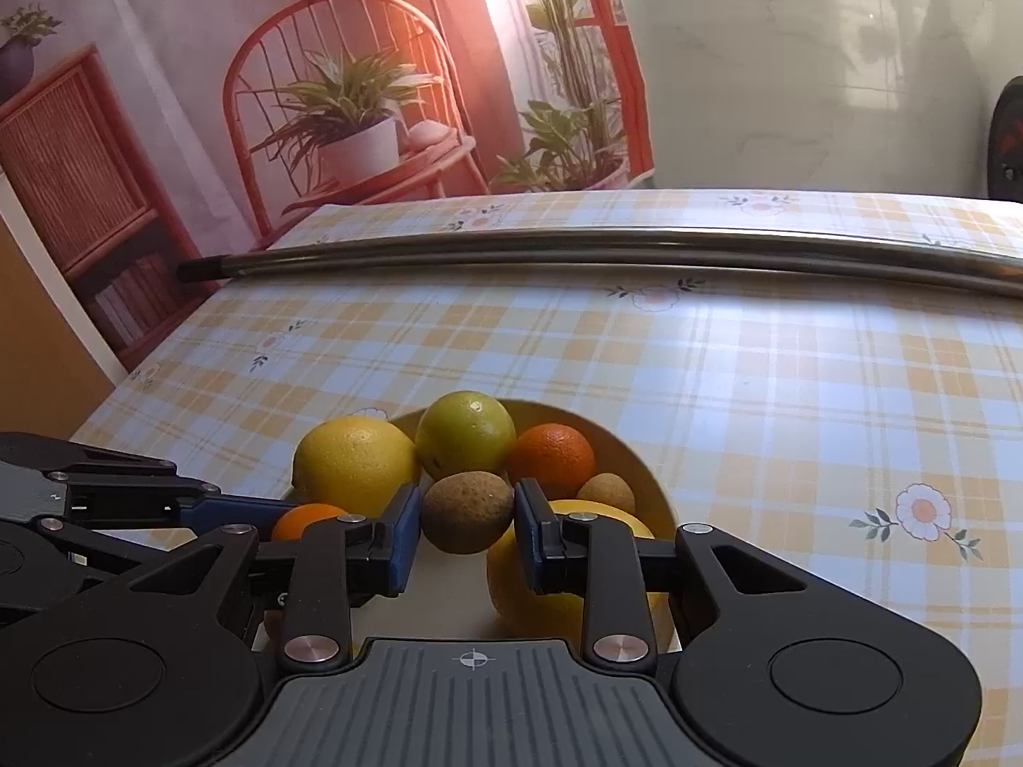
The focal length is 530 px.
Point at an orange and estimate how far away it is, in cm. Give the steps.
Pixel: (555, 456)
Edge pixels: (514, 444), (592, 476)
Size in pixels = √((592 − 514)² + (476 − 444)²) = 84 px
True size ≈ 3.7 cm
Distance = focal length × true size ÷ size in pixels = 530 × 3.7 ÷ 84 = 23.3 cm
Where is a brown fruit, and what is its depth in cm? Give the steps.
Pixel: (465, 510)
Edge pixels: (467, 472), (467, 553)
Size in pixels = 553 − 472 = 81 px
True size ≈ 2.3 cm
Distance = focal length × true size ÷ size in pixels = 530 × 2.3 ÷ 81 = 15.0 cm
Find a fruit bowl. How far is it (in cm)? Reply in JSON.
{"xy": [446, 601], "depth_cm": 21.0}
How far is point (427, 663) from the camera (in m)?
0.053
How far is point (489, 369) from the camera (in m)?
0.329
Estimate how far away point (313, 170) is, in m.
0.785
